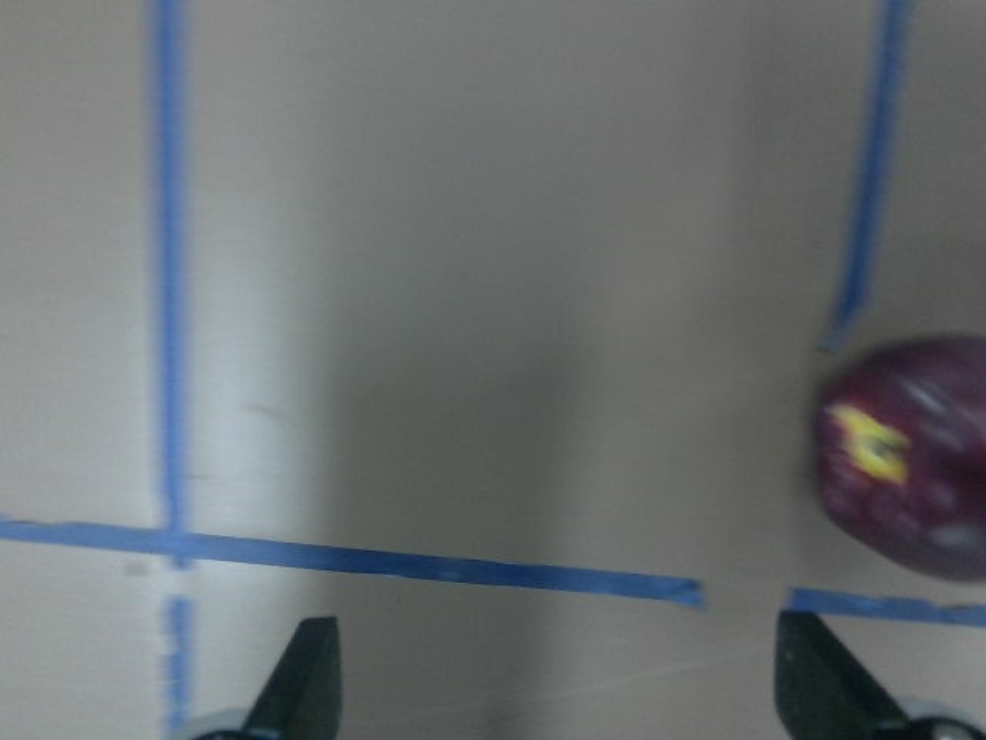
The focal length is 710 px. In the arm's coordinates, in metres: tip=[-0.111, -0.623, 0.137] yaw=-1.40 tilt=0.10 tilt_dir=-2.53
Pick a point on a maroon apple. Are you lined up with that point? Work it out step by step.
Maroon apple: at (902, 415)
Where the gripper would land: (511, 441)
Offset right in the picture ~ 0.142 m
Offset up in the picture ~ 0.020 m
Picture right, in the arm's axes = (cos(yaw), sin(yaw)) = (cos(-1.40), sin(-1.40)) = (0.170, -0.985)
Picture up, in the arm's axes = (-sin(yaw), cos(yaw)) = (0.985, 0.170)
Move = offset right * picture right + offset up * picture up = 0.142 * (0.170, -0.985) + 0.020 * (0.985, 0.170) = (0.044, -0.136) m
New position = tip + move = (-0.111, -0.623) + (0.044, -0.136) = (-0.067, -0.759) m
Distance to move = sqrt(0.044**2 + (-0.136)**2) = 0.143 m
Lined up (within 0.02 m)? 0.143 >= 0.02, so no
